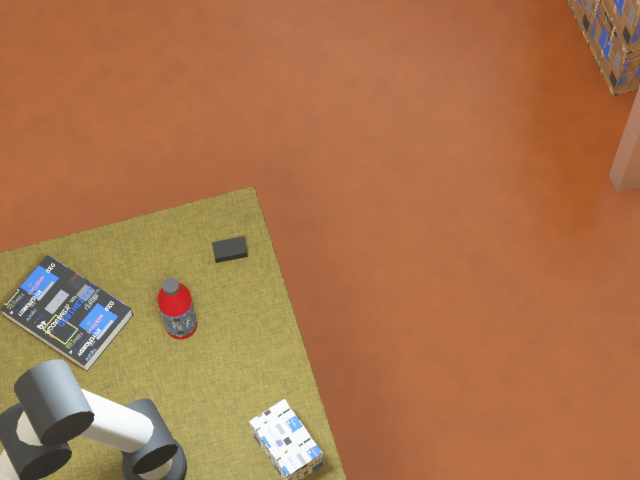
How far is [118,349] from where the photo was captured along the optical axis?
2.573 metres

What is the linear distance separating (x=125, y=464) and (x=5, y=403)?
28.0 cm

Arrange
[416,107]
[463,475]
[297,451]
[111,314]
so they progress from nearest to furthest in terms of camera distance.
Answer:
1. [297,451]
2. [111,314]
3. [463,475]
4. [416,107]

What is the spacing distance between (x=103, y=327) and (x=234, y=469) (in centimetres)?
38.0

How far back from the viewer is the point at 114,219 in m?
3.503

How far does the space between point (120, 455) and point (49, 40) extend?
1.676 m

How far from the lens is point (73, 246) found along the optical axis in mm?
2680

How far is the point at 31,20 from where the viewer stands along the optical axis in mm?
3813

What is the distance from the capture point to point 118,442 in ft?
7.131

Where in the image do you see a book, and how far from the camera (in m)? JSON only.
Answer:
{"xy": [67, 312], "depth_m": 2.578}

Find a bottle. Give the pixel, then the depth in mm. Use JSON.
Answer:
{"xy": [177, 309], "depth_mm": 2466}

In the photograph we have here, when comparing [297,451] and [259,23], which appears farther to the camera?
[259,23]

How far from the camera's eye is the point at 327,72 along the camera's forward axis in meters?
3.709

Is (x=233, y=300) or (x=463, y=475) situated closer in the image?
(x=233, y=300)

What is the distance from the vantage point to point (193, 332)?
258.0 cm

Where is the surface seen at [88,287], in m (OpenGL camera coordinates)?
(-0.455, -0.093, -2.602)

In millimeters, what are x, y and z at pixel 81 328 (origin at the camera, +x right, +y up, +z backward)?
(-461, -171, -2561)

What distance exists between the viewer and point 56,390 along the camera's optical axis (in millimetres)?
1972

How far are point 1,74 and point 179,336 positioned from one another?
4.825ft
